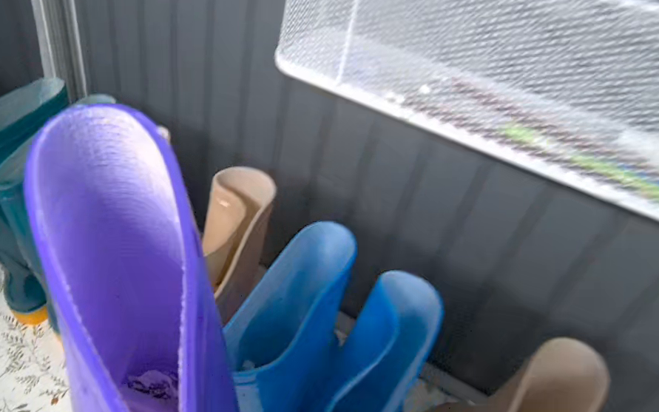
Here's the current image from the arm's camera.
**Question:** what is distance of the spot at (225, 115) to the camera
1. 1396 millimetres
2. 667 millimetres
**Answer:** 2.

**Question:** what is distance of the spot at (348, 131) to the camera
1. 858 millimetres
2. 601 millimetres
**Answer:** 2.

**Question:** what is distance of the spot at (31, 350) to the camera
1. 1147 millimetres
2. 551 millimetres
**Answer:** 2.

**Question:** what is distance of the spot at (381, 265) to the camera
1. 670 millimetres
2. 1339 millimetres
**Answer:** 1.

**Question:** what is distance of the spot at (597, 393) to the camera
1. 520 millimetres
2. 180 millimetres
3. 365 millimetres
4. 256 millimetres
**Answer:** 3.

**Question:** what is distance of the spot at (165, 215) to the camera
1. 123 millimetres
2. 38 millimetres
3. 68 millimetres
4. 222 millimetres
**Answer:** 1.

